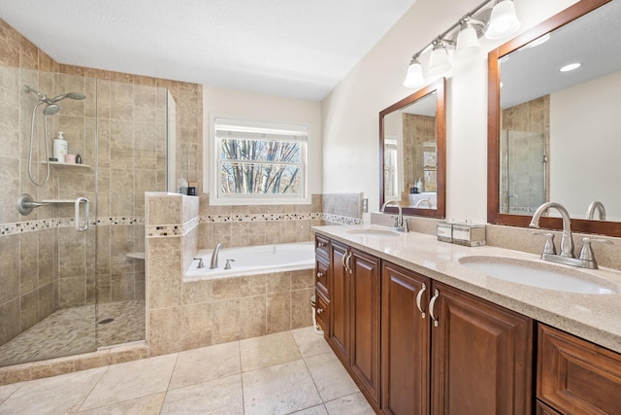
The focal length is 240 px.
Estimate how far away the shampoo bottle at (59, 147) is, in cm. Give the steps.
Edges: (60, 131), (60, 163)
Real size ~ 27.6 cm
Size in pixels = 163 - 131 = 32 px
Depth = focal length * real size / size in pixels = 240 * 27.6 / 32 = 207.0 cm
